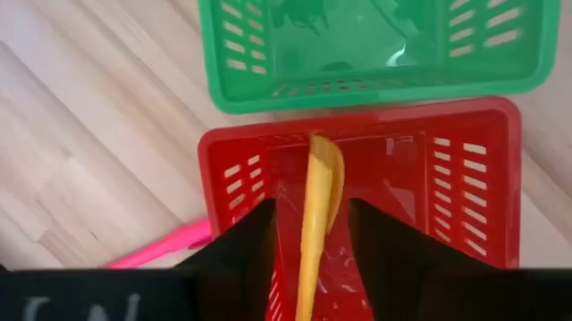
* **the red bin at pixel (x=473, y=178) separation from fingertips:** 7 cm.
